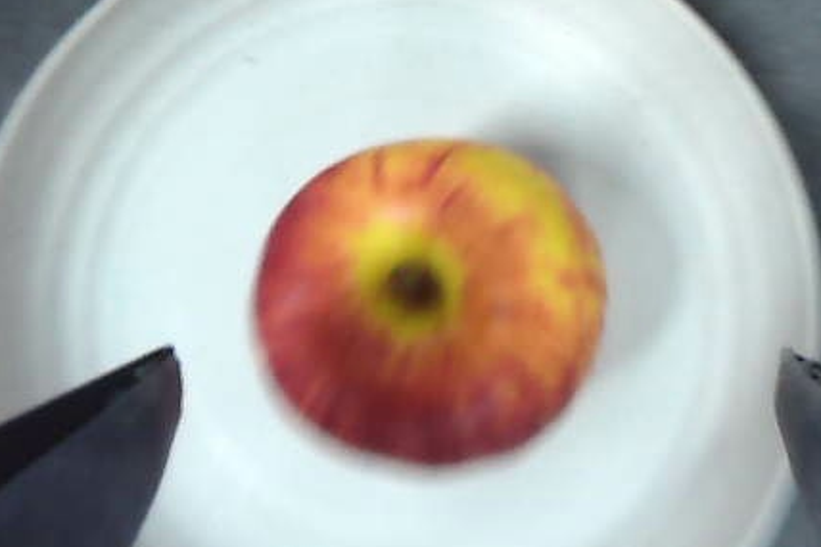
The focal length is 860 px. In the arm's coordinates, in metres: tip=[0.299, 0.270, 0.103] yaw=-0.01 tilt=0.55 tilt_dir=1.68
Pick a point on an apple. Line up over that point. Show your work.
Apple: at (428, 300)
Spot straight below the gripper: (504, 369)
Error right in the image ≈ -0.013 m
Error up in the image ≈ 0.012 m
Image right, in the arm's axes = (cos(yaw), sin(yaw)) = (cos(-0.01), sin(-0.01)) = (1.000, -0.010)
Image up, in the arm's axes = (-sin(yaw), cos(yaw)) = (0.010, 1.000)
Move = error right × image right + error up × image up = -0.013 × (1.000, -0.010) + 0.012 × (0.010, 1.000) = (-0.013, 0.012) m
Goal = tip + move = (0.299, 0.270) + (-0.013, 0.012) = (0.286, 0.282) m
Length of the move = √((-0.013)² + 0.012²) = 0.018 m
Lined up to begin with (within 0.02 m)? 0.018 < 0.02, so yes
